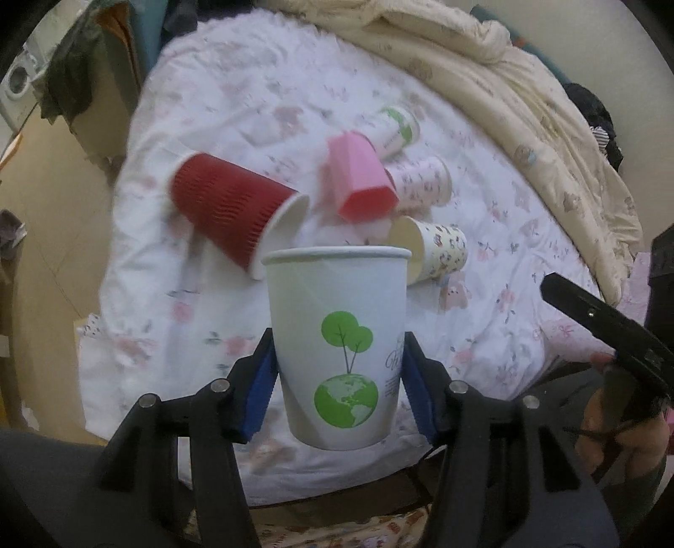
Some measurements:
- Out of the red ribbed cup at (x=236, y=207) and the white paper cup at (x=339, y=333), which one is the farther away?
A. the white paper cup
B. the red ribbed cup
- B
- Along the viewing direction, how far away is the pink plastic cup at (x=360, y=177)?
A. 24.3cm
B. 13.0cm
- A
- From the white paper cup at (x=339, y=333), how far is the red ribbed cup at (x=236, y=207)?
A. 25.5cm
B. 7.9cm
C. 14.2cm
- C
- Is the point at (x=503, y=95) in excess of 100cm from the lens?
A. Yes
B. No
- B
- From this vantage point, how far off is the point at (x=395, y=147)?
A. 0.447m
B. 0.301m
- B
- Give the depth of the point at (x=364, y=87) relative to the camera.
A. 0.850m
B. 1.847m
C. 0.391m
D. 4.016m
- C
